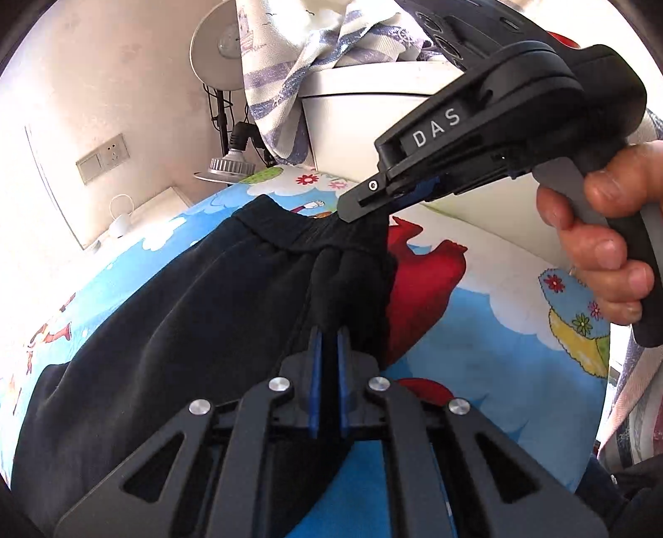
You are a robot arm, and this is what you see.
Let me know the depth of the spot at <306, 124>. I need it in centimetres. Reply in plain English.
It's about 37.1 centimetres away.
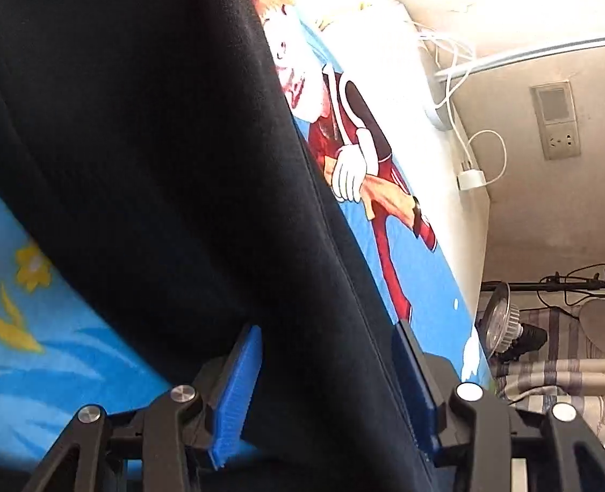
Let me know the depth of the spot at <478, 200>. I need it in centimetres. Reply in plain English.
It's about 59.1 centimetres away.
